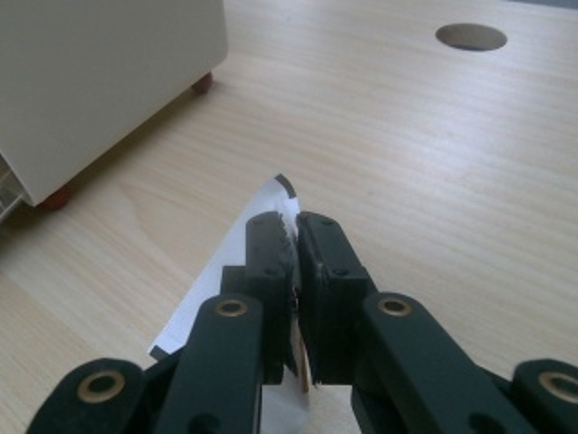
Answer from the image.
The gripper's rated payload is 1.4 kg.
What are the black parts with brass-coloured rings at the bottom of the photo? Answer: They are the jaws and linkages of a robotic gripper.
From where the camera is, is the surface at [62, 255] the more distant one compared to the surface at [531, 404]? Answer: Yes
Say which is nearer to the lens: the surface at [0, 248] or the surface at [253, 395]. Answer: The surface at [253, 395]
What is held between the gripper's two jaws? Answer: A white sheet with dark corners
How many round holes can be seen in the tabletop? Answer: There is one round hole in the tabletop.
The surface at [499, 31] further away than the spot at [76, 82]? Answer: Yes
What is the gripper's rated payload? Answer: The gripper's rated payload is 1.4 kg.
